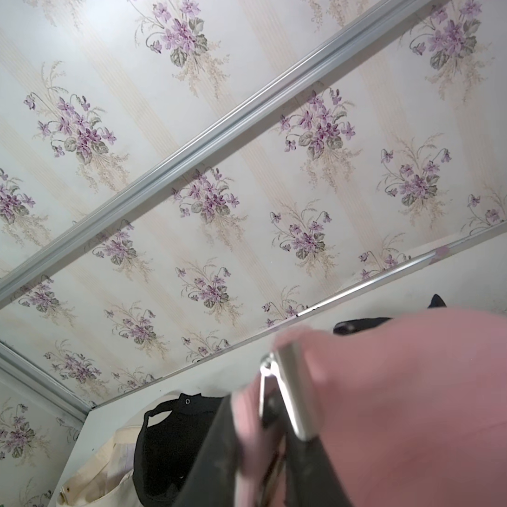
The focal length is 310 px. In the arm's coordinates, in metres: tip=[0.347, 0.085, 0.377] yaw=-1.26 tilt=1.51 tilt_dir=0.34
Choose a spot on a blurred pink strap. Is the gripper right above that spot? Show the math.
Blurred pink strap: at (249, 420)
Spot straight below the gripper: (258, 411)
Offset right in the picture ~ 0.004 m
Offset up in the picture ~ -0.010 m
Picture right, in the arm's axes = (cos(yaw), sin(yaw)) = (cos(-1.26), sin(-1.26)) = (0.306, -0.952)
Picture up, in the arm's axes = (-sin(yaw), cos(yaw)) = (0.952, 0.306)
Move = offset right * picture right + offset up * picture up = 0.004 * (0.306, -0.952) + (-0.010) * (0.952, 0.306) = (-0.008, -0.007) m
Goal = tip + move = (0.347, 0.085) + (-0.008, -0.007) = (0.339, 0.078) m
Distance to move = sqrt((-0.008)**2 + (-0.007)**2) = 0.011 m
Lined up (within 0.02 m)? 0.011 < 0.02, so yes
